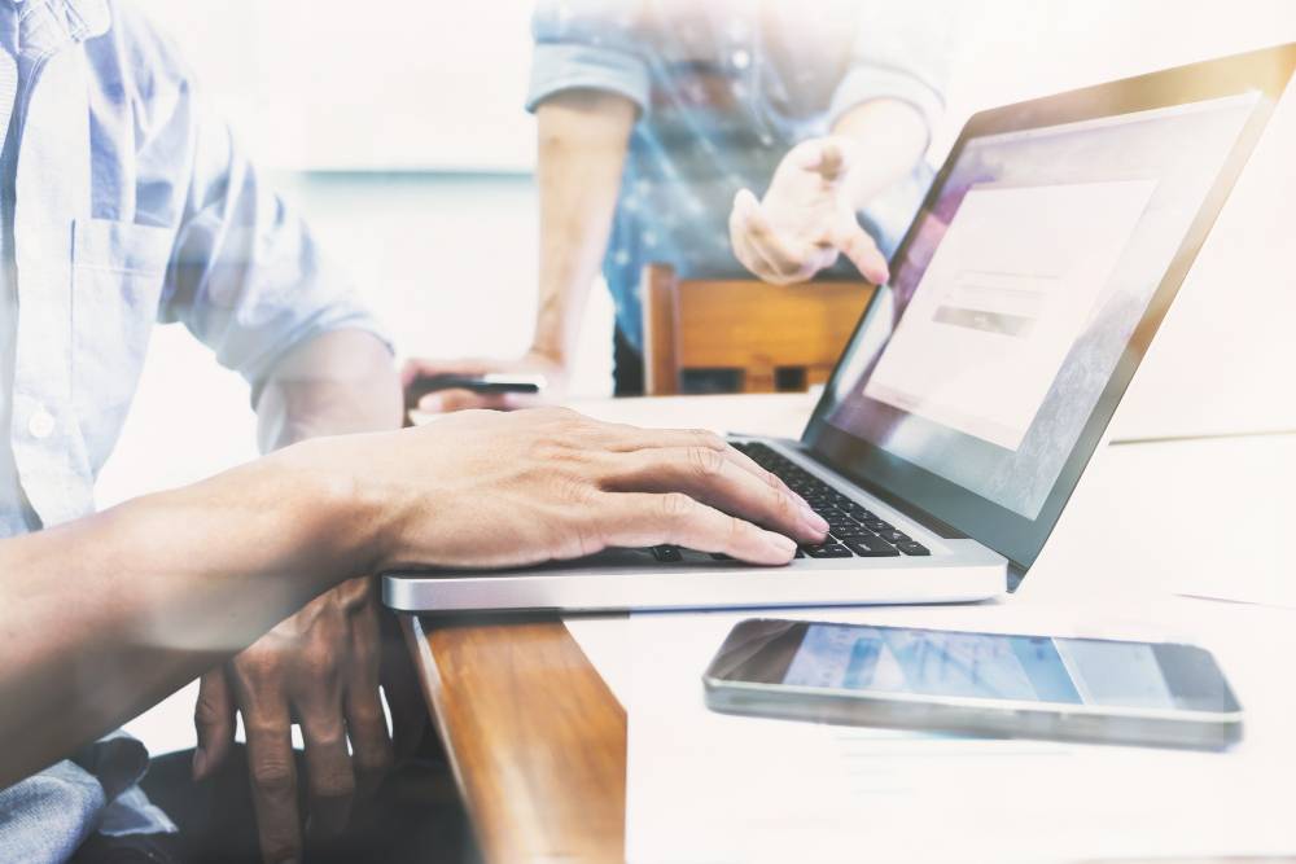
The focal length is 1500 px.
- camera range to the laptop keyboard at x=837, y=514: 0.548 meters.
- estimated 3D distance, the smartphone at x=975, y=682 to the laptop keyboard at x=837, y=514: 0.139 meters.
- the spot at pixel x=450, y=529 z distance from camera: 0.489 meters.
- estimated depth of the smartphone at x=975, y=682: 0.416 meters.
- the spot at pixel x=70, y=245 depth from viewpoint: 0.778 meters.
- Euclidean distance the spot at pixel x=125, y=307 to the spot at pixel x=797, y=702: 0.540 meters.
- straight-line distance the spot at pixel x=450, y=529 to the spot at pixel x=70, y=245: 0.395 meters.
